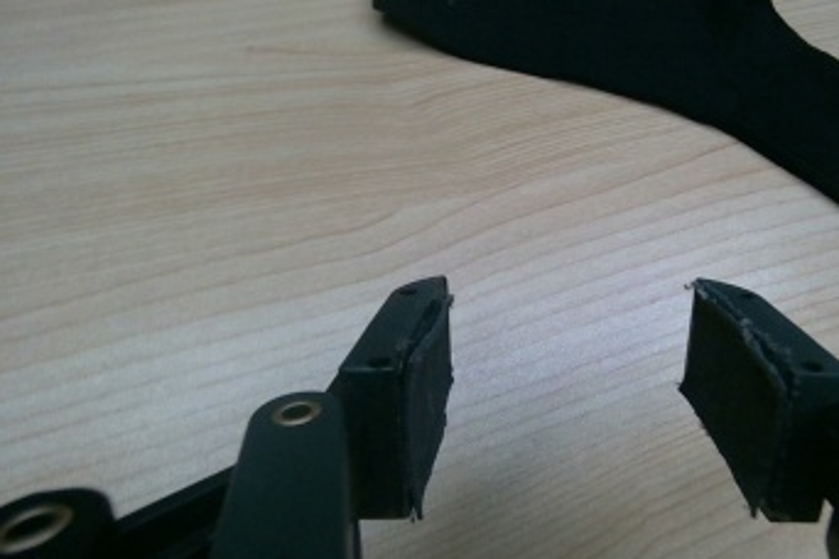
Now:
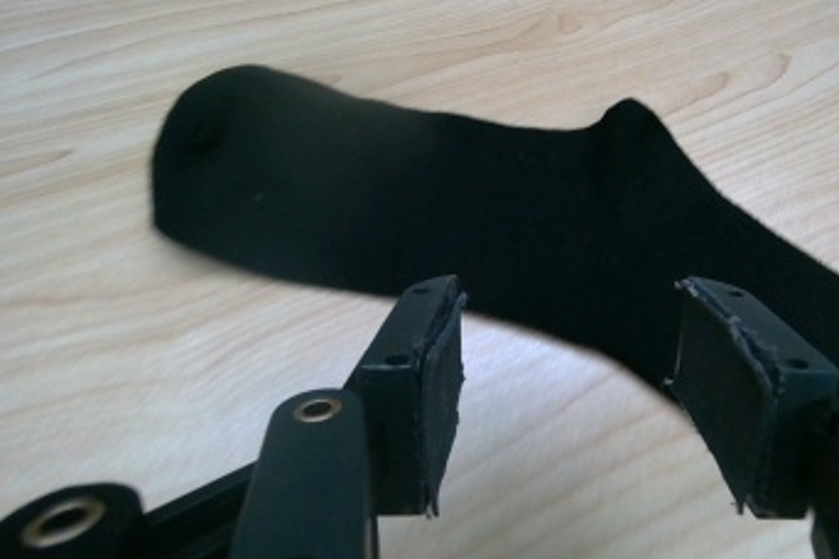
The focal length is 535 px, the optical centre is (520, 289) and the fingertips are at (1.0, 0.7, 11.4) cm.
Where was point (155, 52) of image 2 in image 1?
out of view
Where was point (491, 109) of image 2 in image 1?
out of view
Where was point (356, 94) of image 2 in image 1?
out of view
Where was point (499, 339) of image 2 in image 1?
[643, 113]
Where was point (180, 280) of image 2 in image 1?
[390, 51]
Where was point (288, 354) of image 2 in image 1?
[478, 103]
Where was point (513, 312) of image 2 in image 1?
[652, 99]
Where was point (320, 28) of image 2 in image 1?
out of view
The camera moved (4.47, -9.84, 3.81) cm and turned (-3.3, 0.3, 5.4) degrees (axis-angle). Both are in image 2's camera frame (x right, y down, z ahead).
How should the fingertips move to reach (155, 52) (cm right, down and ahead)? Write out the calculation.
In image 1: out of view, so can't triangulate
Estimated depth ≈ 21.9 cm
Right of the camera ≈ -15.1 cm
Down from the camera ≈ -9.9 cm
From the fingertips = (right, down, depth) − fingertips = (-15.1, -9.9, 21.9) − (1.0, 0.7, 11.4) = (-16.1, -10.6, 10.5) cm
Would the fingertips close on that exact spot? no
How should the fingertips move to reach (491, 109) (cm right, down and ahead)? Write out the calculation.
In image 1: out of view, so can't triangulate
Estimated depth ≈ 21.2 cm
Right of the camera = (x − centre x) × depth / focal length = (491 − 520) × 21.2 / 535 = -1.1 cm
Down from the camera = (y − centre y) × depth / focal length = (109 − 289) × 21.2 / 535 = -7.1 cm
From the fingertips = (right, down, depth) − fingertips = (-1.1, -7.1, 21.2) − (1.0, 0.7, 11.4) = (-2.1, -7.8, 9.8) cm
Would the fingertips close on that exact spot? no
